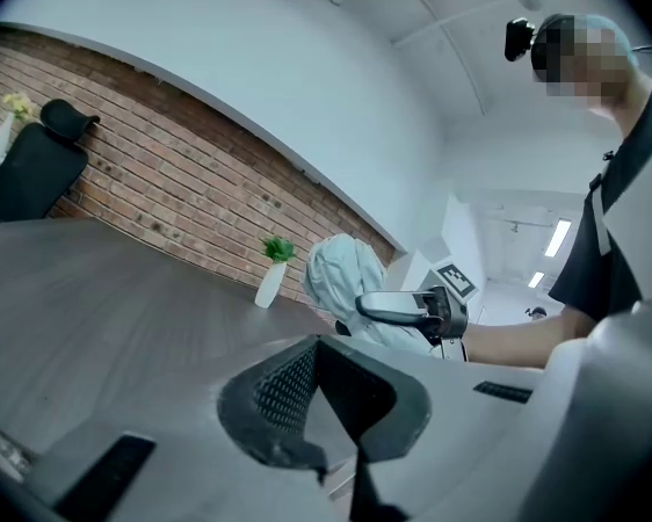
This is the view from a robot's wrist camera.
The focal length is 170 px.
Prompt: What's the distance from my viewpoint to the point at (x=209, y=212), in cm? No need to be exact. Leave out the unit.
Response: 68

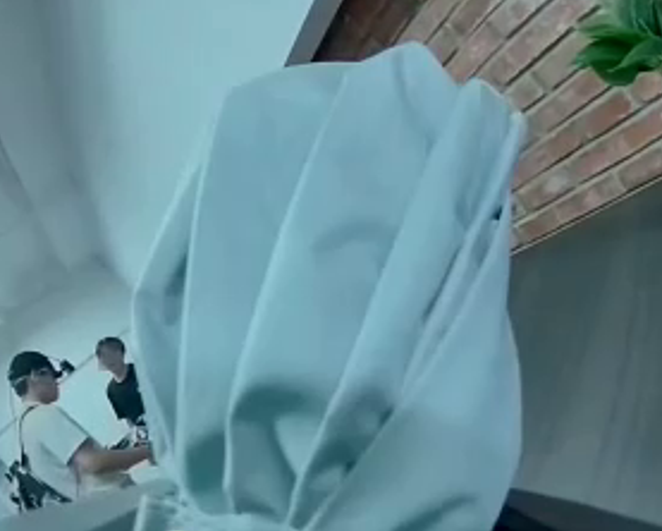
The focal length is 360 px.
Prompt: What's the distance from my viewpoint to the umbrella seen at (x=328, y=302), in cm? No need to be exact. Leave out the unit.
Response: 8

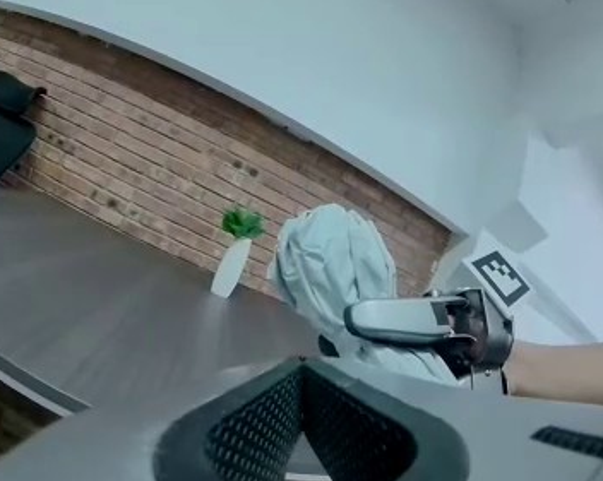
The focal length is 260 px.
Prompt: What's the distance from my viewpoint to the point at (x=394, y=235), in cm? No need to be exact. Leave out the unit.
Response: 123

